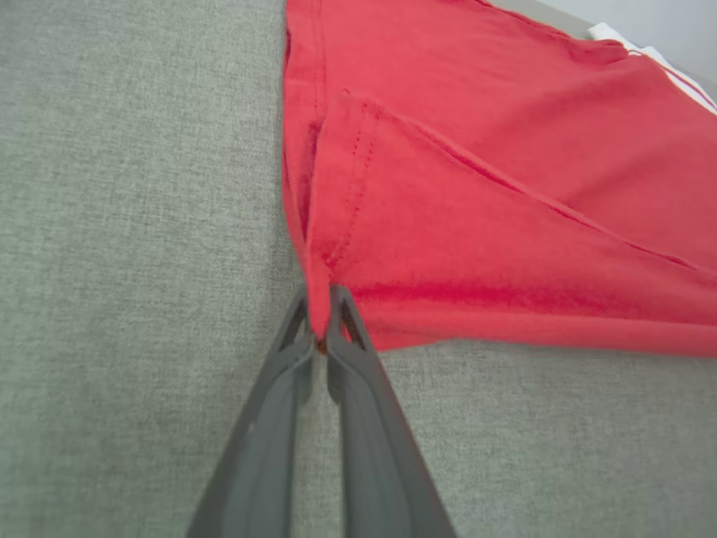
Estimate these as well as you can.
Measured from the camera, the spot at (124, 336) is 3 in away.
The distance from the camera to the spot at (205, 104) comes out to 5 in.
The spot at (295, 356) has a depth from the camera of 3 in.
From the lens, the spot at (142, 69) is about 5 in away.
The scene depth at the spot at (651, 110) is 9 in.
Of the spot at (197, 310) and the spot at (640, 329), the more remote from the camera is the spot at (640, 329).
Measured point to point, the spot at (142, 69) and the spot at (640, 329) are 8 in apart.
